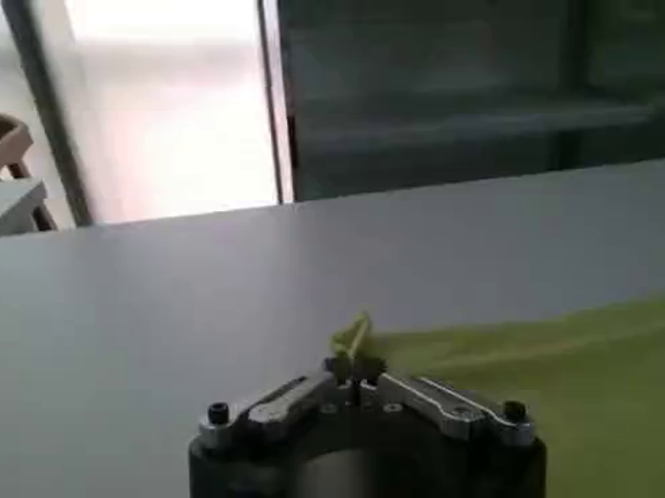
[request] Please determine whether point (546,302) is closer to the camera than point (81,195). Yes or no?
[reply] Yes
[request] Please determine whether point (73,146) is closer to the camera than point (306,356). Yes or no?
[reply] No
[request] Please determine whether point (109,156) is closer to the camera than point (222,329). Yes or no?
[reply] No
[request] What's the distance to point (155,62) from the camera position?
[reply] 139 centimeters
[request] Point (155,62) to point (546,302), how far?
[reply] 144 centimeters
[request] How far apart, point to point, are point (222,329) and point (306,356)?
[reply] 6 centimeters
